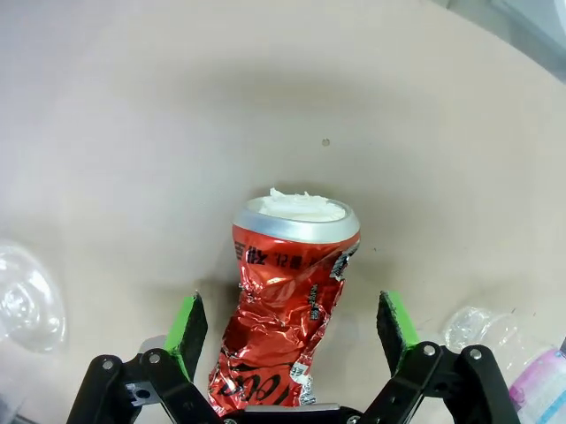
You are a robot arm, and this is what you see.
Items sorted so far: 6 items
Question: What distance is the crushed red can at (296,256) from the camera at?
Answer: 11.4 centimetres

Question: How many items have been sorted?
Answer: So far, 6 items have been sorted.

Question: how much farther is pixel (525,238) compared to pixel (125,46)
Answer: 5.3 centimetres

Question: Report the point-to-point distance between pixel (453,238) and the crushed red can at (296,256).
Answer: 11.4 centimetres

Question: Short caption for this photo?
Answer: A robot gripper reaches toward a crumpled red can on a pale surface.

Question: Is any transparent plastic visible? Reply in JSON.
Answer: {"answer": "yes"}

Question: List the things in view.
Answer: Crumpled can, black and green gripper, clear plastic items

